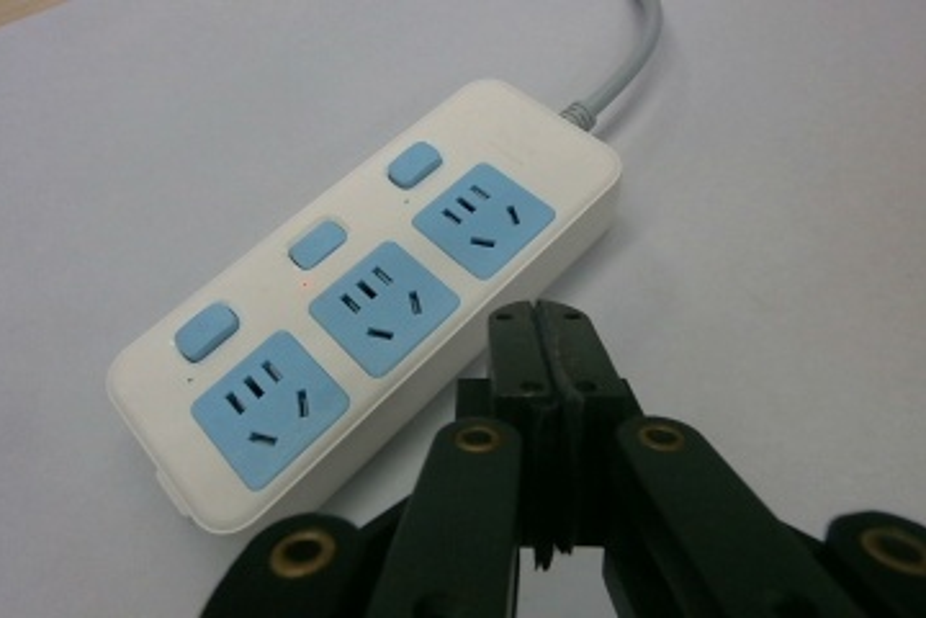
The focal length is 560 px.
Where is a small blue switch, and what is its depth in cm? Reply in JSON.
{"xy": [209, 328], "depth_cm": 16.4}
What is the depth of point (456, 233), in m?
0.176
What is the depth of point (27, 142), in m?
0.253
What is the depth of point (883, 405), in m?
0.171
